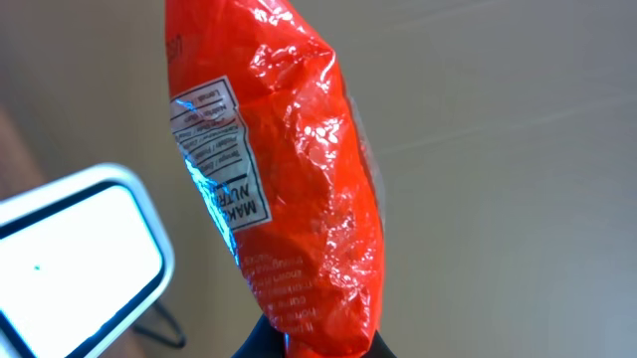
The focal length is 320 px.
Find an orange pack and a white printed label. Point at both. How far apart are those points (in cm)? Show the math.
Orange pack: pixel (269, 134), depth ≈ 6.1 cm
White printed label: pixel (209, 127), depth ≈ 6.3 cm
Difference across the image ≈ 1.2 cm
Depth difference = 6.3 − 6.1 = 0.2 cm
Distance = √(difference across the image² + depth difference²) = √(1.2² + 0.2²) = 1.2 cm
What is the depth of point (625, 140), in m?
0.274
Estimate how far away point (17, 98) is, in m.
0.227
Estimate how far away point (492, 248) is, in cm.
29.5
